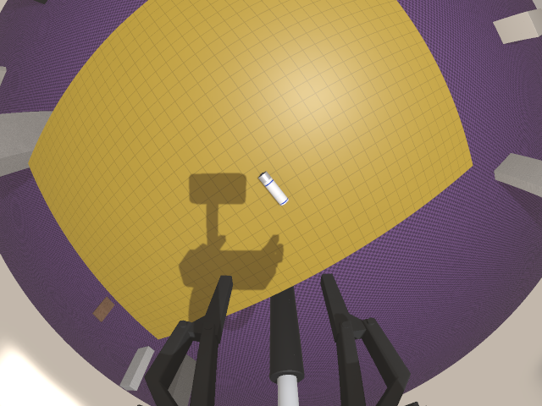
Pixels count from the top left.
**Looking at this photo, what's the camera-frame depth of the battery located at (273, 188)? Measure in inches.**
~11.4 in

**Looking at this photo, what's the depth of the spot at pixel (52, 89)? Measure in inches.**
~37.7 in

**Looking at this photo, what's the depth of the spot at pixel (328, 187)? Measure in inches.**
~11.9 in

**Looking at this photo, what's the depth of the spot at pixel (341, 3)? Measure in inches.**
~8.5 in

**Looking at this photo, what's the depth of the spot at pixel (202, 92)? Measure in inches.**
~10.4 in

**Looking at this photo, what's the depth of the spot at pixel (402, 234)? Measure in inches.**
~51.5 in

